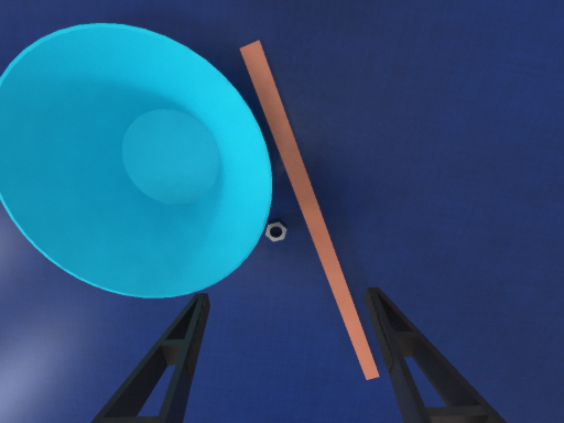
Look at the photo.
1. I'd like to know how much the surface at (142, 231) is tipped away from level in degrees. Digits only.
58
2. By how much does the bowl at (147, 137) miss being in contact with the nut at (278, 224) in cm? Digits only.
2.5
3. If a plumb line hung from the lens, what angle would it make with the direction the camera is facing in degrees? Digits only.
22
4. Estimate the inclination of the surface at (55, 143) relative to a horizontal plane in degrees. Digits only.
58
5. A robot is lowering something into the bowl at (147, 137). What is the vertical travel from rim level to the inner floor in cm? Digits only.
3.8
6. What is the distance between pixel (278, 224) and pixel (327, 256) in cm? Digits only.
3.1
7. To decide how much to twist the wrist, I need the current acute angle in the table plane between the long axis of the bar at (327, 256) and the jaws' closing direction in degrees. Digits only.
71
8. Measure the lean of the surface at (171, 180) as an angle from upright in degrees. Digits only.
90
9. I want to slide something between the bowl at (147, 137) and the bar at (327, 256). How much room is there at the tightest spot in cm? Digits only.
1.9
